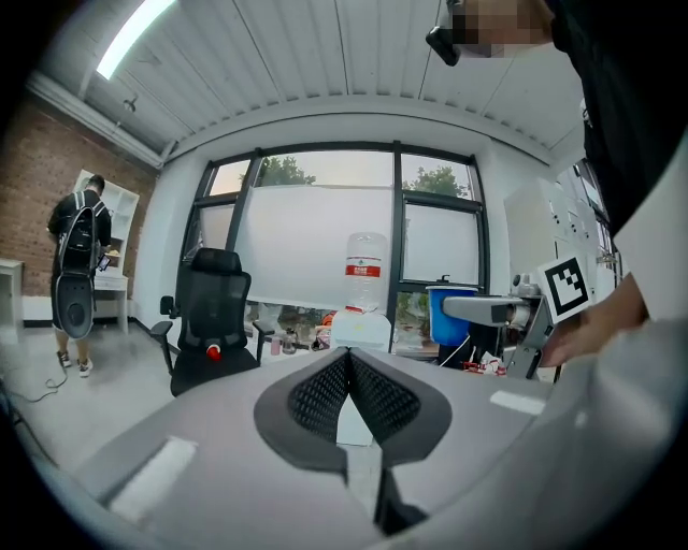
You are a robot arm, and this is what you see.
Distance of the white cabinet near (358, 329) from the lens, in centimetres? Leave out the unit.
75.4

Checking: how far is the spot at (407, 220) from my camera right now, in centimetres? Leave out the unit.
137.2

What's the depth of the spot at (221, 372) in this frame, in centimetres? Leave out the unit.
68.1

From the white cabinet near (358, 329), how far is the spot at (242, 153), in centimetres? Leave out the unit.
239.0

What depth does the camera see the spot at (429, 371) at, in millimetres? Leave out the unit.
74

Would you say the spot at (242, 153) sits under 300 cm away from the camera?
Yes

